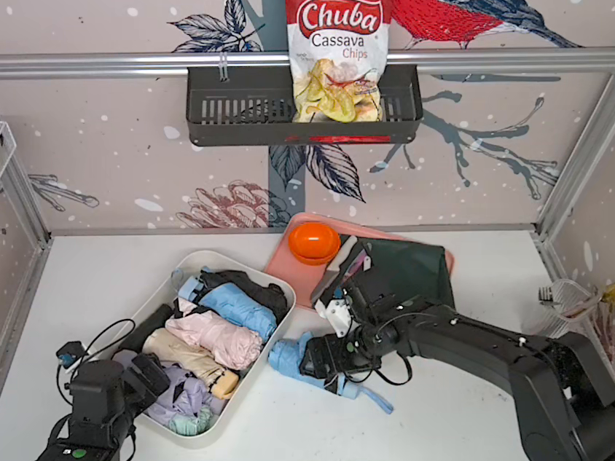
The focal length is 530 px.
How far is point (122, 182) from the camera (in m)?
1.179
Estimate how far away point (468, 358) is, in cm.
61.0
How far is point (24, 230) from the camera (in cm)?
122.7
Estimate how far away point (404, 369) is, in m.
0.806
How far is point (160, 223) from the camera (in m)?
1.262
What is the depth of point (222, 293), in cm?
96.6
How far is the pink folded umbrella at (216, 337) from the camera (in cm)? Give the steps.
Physical size ≈ 17.0 cm
Endpoints: (173, 317), (258, 357)
Apparent size = √((258 - 173)² + (357 - 317)²) = 94 px
Distance from the camera = focal length × physical size / apparent size = 530 × 17.0 / 94 = 95.9 cm
